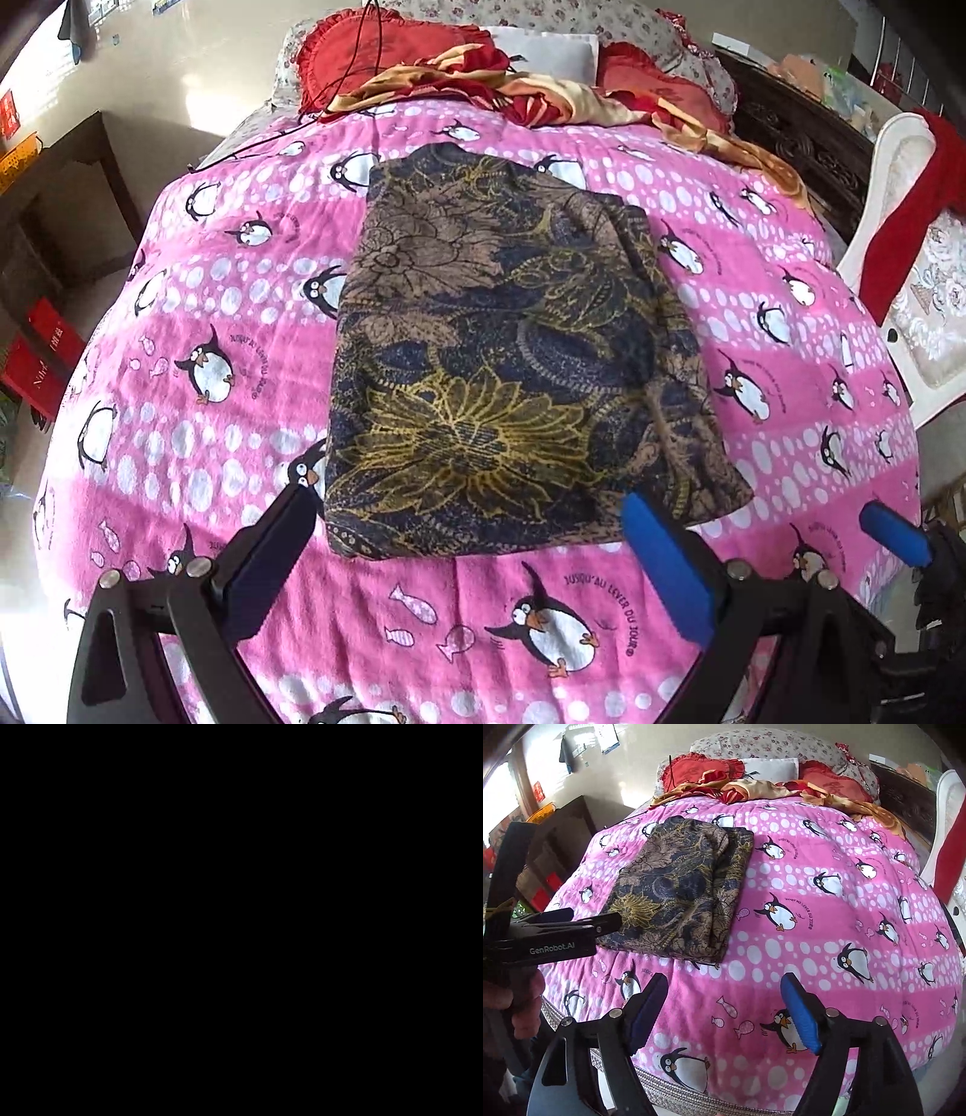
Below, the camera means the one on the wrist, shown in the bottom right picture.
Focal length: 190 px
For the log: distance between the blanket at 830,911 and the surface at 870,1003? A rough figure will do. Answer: ~5 inches
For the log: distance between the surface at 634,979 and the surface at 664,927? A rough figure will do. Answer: ~3 inches
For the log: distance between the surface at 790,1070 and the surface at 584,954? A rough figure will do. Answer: ~8 inches
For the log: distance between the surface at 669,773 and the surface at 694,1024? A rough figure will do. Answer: ~44 inches
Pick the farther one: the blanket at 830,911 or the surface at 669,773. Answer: The surface at 669,773
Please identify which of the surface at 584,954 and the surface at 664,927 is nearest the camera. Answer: The surface at 584,954
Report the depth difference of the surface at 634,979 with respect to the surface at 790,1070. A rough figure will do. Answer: ~3 inches
